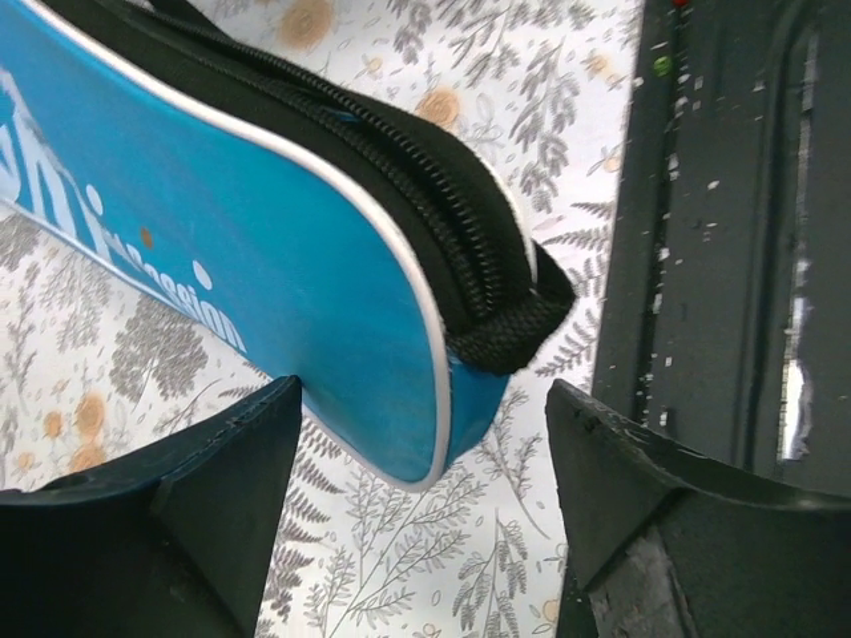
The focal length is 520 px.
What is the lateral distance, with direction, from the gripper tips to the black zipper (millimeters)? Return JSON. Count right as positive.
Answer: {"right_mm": 3}
